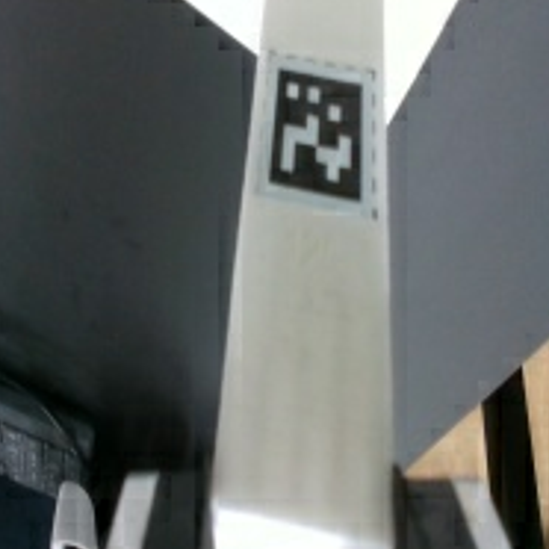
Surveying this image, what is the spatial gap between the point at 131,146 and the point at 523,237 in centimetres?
22.1

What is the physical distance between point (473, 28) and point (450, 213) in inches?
2.74

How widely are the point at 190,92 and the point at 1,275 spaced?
0.648 feet

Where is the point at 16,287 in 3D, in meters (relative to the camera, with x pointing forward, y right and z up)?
(0.351, -0.194, -0.006)

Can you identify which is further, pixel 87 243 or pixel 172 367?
pixel 172 367

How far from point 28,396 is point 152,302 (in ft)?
0.500

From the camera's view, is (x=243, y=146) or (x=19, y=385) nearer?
(x=243, y=146)

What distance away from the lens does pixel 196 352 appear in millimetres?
364

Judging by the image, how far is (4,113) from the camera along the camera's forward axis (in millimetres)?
264

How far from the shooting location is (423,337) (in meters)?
0.317

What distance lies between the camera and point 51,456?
450 mm

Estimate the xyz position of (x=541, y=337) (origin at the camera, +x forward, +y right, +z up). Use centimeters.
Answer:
(29.9, 16.9, -2.3)

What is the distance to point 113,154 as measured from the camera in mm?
269

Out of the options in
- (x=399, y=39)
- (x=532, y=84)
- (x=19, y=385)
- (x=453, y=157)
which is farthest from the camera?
(x=19, y=385)

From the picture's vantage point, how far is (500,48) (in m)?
0.206

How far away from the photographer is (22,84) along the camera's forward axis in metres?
0.251

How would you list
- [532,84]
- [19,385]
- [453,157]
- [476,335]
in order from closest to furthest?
[532,84] < [453,157] < [476,335] < [19,385]

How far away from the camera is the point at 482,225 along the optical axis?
0.259 metres

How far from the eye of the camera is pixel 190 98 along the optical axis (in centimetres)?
24.2

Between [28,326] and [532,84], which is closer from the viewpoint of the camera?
[532,84]

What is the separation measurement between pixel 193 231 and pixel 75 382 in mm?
185

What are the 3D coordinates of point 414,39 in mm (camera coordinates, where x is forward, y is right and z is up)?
(172, 52, 49)

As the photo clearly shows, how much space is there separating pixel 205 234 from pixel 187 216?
0.013m
